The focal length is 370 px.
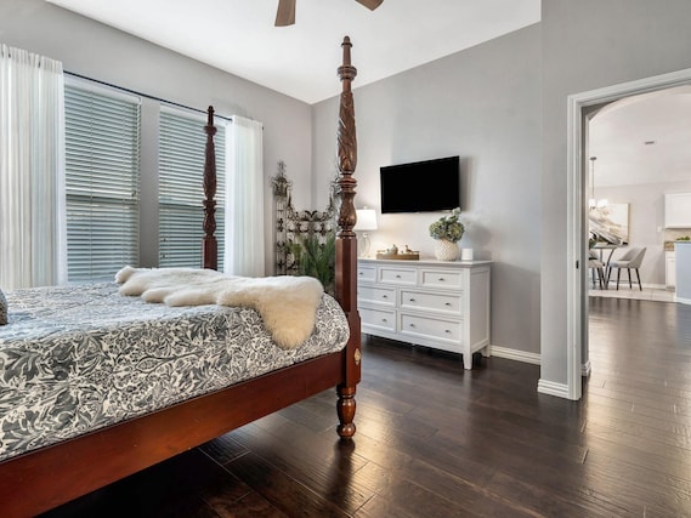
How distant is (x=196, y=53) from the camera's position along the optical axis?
3.71m

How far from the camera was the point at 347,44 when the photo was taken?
1.94m

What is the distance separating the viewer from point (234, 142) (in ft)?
13.4

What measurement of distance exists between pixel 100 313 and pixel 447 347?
2555mm

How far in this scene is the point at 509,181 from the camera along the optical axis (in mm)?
3267

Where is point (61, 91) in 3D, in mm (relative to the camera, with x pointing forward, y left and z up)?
(2934, 2205, 1302)

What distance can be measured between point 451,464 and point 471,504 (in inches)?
10.5

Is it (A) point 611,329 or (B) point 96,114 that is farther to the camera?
(A) point 611,329

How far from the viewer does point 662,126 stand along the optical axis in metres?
5.28

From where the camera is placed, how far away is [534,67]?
3113 millimetres

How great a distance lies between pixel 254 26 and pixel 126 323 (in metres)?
2.99

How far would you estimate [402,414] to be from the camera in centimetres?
221

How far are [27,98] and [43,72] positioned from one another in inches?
9.6

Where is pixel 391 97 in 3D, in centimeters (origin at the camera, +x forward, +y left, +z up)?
(413, -52, 181)

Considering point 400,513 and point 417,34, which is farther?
point 417,34

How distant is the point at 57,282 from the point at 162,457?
7.70ft

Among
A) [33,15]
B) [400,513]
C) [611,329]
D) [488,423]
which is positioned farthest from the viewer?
[611,329]

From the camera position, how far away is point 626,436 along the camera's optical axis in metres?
1.91

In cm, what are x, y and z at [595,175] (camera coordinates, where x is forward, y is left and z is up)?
(820, -564, 189)

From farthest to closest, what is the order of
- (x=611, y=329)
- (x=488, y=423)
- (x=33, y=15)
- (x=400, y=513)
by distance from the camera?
(x=611, y=329) > (x=33, y=15) > (x=488, y=423) > (x=400, y=513)

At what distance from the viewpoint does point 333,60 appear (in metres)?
3.80

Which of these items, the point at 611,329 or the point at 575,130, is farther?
the point at 611,329

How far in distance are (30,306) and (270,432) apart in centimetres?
128
